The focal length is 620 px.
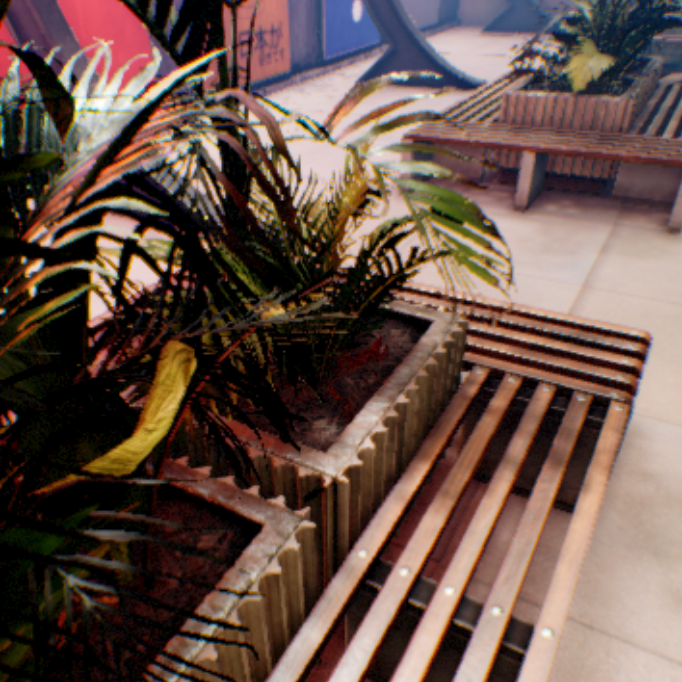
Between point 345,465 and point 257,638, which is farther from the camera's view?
point 345,465

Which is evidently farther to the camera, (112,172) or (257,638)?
(257,638)

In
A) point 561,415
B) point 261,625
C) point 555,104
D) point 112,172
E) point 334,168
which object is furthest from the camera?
point 334,168

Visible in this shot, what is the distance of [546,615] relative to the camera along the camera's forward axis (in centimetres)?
177

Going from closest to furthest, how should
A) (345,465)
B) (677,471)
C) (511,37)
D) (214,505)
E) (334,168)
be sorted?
(214,505) < (345,465) < (677,471) < (334,168) < (511,37)

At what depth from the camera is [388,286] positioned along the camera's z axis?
218 cm

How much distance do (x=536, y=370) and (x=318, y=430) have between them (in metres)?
1.20

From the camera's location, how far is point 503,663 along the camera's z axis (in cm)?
180

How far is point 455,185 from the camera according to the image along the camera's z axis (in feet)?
23.1

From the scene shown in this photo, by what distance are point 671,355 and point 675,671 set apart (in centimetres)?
231

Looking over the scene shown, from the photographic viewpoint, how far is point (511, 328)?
3.24m

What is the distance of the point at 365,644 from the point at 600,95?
616cm

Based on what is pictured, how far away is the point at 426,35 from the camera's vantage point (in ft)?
56.4

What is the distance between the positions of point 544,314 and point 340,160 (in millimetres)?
5223

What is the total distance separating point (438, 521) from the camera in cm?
208

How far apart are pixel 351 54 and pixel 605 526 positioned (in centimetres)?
1309

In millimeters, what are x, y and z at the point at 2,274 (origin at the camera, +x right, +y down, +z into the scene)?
(-591, -112, 1048)

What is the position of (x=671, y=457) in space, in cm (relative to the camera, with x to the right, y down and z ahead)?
(169, 62, 327)

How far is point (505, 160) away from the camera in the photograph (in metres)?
6.85

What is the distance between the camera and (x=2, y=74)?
22.7 ft

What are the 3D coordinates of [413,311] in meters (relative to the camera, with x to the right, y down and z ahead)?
(0.30, -0.11, 2.74)

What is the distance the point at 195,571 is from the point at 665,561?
2132mm

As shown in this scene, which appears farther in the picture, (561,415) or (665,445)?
(665,445)
